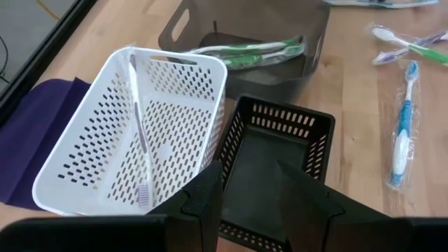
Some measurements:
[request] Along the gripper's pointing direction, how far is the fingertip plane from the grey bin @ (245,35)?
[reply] 312 mm along the approach axis.
